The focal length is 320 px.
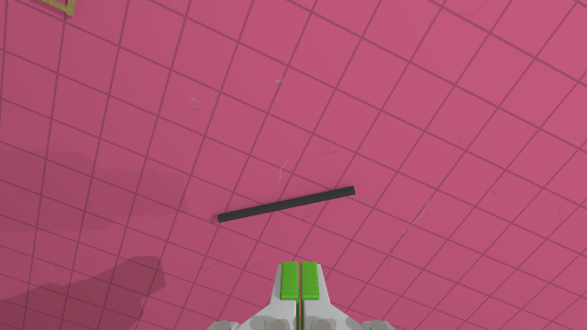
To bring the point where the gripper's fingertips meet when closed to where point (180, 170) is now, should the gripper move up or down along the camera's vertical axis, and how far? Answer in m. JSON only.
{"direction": "up", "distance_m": 0.042}

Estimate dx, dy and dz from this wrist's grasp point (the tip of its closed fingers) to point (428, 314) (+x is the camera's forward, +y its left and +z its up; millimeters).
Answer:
(97, -89, -57)

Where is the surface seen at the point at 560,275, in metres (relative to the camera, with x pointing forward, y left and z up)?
(0.197, -0.166, -0.069)

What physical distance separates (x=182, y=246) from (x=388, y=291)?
0.14 meters

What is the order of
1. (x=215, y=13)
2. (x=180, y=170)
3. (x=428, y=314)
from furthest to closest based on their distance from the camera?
1. (x=428, y=314)
2. (x=180, y=170)
3. (x=215, y=13)

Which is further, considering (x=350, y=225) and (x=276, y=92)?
(x=350, y=225)

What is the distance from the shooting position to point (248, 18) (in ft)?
0.47

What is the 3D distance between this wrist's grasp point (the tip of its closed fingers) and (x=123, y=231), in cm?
13.2

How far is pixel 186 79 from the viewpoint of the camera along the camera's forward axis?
155 millimetres

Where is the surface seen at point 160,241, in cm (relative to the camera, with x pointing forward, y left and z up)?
(19.7, 8.3, -4.8)

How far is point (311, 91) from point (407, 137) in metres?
0.06

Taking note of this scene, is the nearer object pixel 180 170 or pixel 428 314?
pixel 180 170

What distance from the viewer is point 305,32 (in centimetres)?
14.4

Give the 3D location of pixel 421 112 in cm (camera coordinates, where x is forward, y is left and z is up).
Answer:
(15.8, -6.4, 2.6)

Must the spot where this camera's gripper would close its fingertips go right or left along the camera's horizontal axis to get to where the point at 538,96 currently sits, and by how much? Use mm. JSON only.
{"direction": "right", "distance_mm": 116}

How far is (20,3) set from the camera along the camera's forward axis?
14.4 cm

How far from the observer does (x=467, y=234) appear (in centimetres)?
18.7

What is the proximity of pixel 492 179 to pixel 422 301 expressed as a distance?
94mm

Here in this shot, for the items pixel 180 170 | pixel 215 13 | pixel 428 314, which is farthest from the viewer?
pixel 428 314

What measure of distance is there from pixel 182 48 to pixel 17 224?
15.6 centimetres

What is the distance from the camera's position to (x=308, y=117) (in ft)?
0.53

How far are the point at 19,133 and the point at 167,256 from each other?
0.10 meters

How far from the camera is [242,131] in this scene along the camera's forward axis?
0.542ft

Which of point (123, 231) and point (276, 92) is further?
point (123, 231)

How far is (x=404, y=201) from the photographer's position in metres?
0.18

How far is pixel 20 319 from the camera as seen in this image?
230 millimetres

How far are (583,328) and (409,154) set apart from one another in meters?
0.18
